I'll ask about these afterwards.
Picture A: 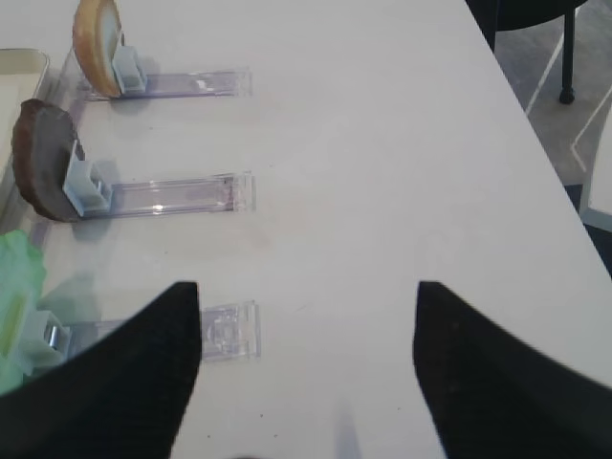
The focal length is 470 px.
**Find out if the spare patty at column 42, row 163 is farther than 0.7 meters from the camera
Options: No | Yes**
No

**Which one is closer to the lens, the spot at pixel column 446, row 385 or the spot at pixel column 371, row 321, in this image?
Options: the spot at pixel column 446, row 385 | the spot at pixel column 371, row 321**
the spot at pixel column 446, row 385

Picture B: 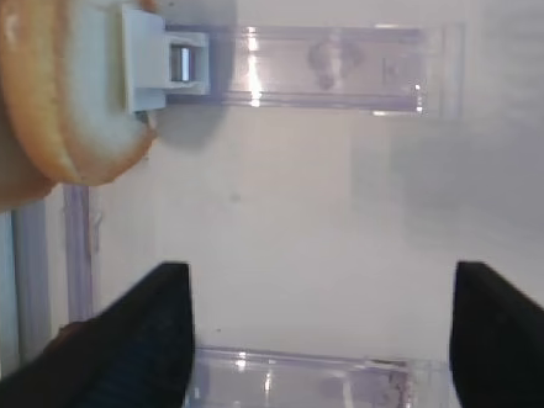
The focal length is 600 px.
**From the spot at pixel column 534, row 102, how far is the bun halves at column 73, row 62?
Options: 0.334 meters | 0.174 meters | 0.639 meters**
0.174 meters

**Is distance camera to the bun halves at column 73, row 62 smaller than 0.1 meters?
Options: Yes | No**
No

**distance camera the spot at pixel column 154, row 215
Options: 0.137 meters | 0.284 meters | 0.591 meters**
0.284 meters

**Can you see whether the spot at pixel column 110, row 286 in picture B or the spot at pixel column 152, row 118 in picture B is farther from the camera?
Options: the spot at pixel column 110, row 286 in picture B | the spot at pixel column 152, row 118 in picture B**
the spot at pixel column 110, row 286 in picture B

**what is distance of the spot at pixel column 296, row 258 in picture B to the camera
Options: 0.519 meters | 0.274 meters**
0.274 meters

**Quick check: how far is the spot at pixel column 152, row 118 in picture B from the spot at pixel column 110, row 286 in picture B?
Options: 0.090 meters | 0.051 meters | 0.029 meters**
0.090 meters

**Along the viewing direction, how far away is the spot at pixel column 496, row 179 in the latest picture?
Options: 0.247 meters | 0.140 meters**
0.247 meters

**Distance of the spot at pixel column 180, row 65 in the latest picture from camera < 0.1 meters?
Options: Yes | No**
No

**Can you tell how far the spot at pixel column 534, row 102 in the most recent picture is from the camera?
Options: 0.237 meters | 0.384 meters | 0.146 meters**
0.237 meters

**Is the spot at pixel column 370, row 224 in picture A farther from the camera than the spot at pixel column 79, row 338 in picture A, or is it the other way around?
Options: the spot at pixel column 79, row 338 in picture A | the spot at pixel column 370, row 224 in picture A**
the spot at pixel column 370, row 224 in picture A

